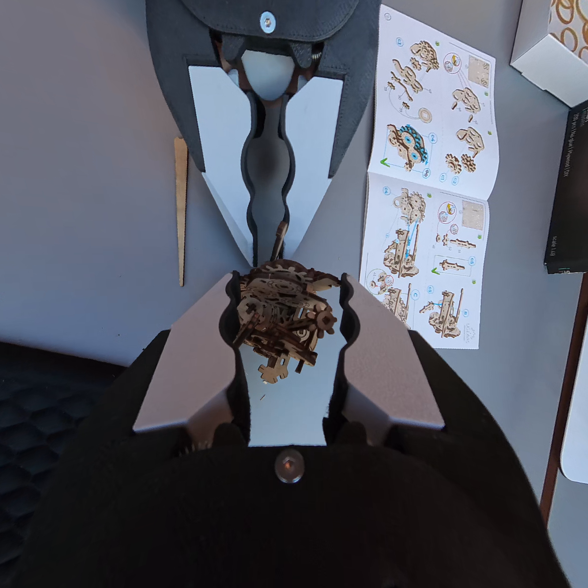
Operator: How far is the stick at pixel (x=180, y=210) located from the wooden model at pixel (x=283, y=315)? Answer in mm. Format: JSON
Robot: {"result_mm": 106}
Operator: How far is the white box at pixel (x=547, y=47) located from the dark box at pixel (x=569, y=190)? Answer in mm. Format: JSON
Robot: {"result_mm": 142}
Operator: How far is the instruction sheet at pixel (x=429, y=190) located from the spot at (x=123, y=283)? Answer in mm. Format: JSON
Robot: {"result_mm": 269}
